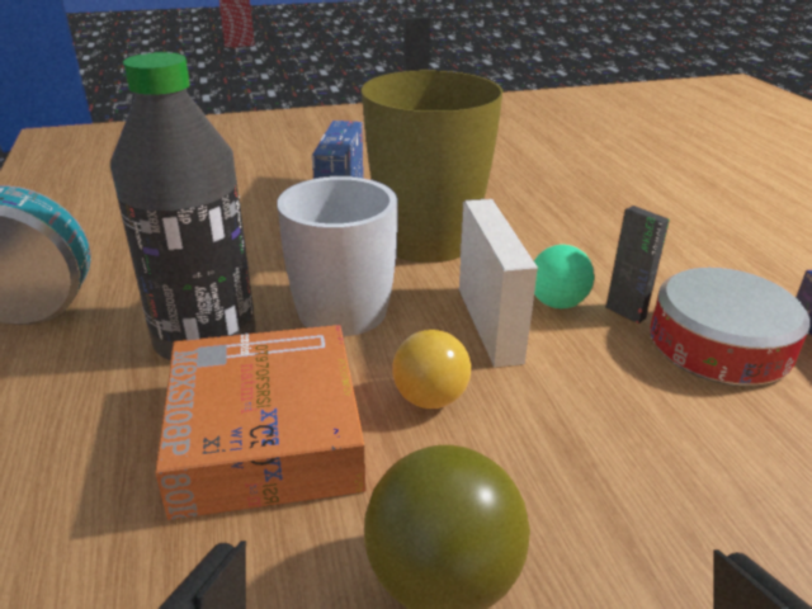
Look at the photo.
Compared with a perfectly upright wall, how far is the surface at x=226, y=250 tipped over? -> About 0 degrees
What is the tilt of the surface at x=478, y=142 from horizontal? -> About 86 degrees
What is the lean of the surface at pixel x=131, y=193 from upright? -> About 0 degrees
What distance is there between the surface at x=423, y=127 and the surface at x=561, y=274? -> About 130 mm
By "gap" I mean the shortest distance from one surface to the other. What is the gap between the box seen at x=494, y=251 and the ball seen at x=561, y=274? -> About 22 mm
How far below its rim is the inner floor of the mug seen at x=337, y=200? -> About 77 mm
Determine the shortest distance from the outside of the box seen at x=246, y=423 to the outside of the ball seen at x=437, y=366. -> About 24 mm
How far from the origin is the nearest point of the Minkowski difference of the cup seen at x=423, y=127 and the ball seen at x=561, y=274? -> About 63 mm
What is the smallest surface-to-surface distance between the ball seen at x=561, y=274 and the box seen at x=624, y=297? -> About 10 mm
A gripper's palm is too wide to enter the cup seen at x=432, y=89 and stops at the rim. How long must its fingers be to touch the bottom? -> About 113 mm
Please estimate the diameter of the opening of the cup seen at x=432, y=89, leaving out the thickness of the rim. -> About 96 mm
